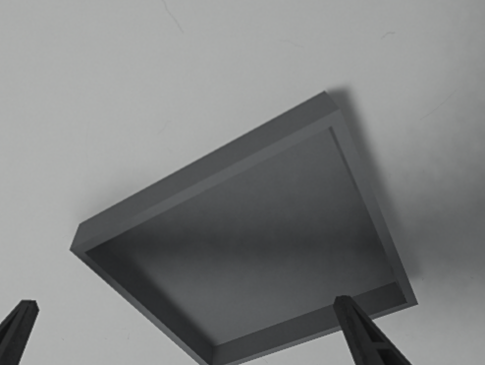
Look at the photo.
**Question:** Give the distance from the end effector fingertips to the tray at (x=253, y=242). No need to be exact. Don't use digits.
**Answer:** three centimetres

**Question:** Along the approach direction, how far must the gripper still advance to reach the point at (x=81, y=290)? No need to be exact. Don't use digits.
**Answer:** three centimetres

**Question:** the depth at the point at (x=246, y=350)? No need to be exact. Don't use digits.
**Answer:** sixteen centimetres

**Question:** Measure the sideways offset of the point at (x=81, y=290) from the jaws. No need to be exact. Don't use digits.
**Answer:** left four centimetres

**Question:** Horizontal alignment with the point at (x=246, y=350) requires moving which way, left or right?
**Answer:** right

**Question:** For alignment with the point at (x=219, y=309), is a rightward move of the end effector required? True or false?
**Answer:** true

